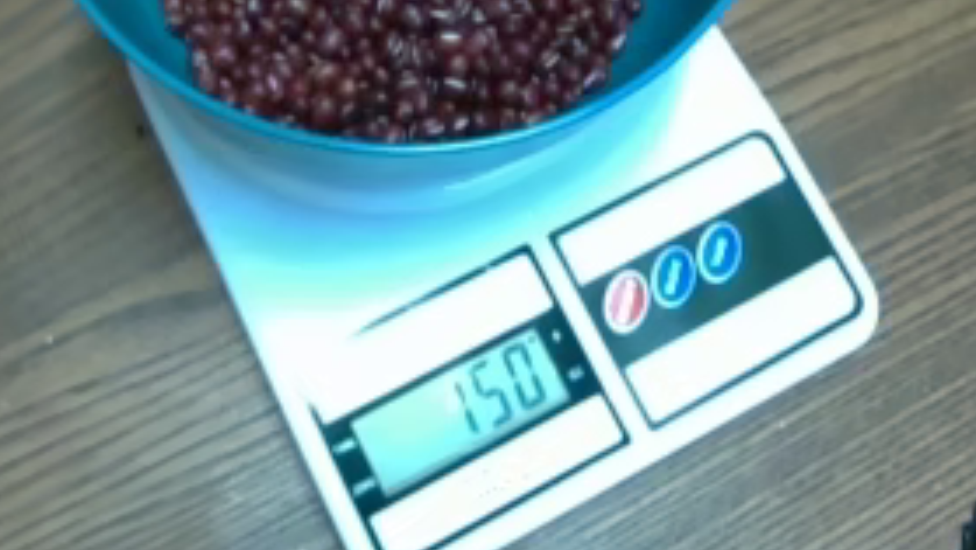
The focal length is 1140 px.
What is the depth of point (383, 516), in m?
0.274
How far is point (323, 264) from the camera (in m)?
0.292
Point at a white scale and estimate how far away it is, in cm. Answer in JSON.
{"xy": [519, 324], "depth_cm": 29.0}
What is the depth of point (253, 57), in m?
0.276
